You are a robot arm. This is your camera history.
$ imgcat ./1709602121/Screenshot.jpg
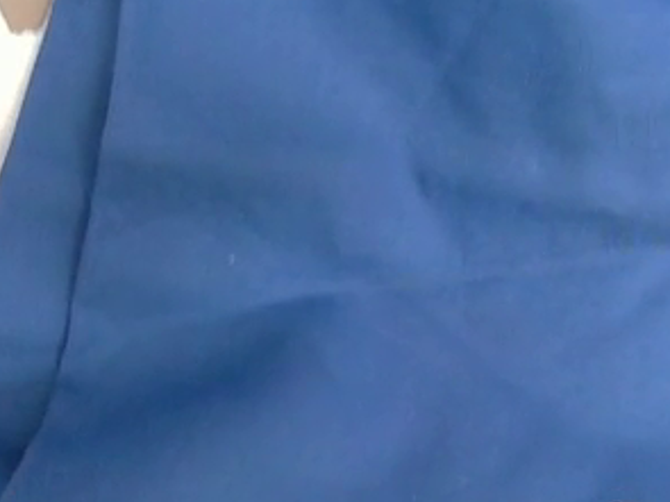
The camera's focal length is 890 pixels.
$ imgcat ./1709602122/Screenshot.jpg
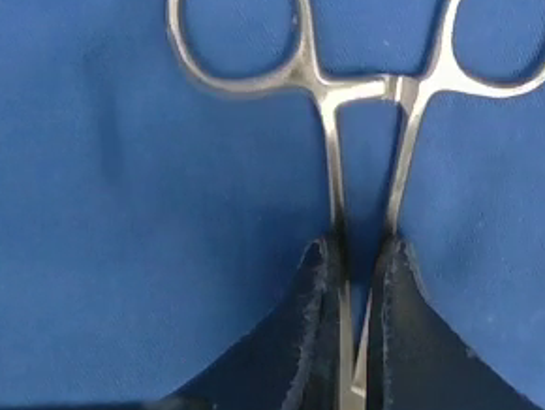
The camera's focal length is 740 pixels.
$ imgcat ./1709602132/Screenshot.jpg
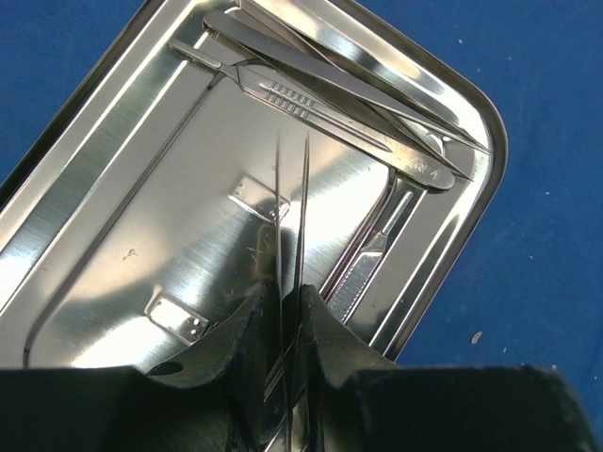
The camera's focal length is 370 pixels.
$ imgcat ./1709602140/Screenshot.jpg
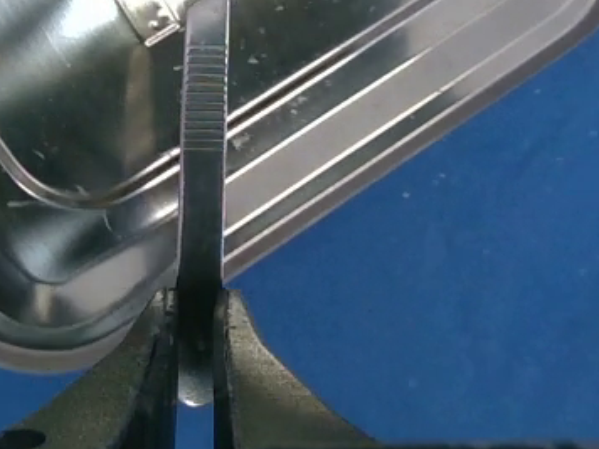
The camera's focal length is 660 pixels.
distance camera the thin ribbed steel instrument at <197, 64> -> 5.4 inches
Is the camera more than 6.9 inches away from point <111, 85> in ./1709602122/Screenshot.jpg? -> No
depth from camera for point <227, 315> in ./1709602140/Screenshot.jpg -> 4.8 inches
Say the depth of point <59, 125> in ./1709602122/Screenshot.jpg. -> 5.3 inches
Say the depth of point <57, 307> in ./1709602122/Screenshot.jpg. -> 6.0 inches
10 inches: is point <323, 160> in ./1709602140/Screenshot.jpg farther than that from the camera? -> No
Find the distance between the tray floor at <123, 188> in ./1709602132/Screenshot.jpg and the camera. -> 5.9 inches
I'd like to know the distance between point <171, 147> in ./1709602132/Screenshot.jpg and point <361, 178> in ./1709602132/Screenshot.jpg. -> 3.2 inches
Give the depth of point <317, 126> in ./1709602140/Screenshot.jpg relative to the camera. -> 8.0 inches
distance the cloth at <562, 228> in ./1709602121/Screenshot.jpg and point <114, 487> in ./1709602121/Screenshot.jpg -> 5.6 inches
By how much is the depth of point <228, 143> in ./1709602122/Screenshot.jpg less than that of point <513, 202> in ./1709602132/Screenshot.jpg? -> 1.0 inches
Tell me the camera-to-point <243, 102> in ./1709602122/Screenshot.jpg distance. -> 5.3 inches
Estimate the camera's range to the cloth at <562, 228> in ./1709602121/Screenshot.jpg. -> 9.9 inches
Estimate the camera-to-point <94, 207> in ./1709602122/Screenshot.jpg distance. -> 5.6 inches
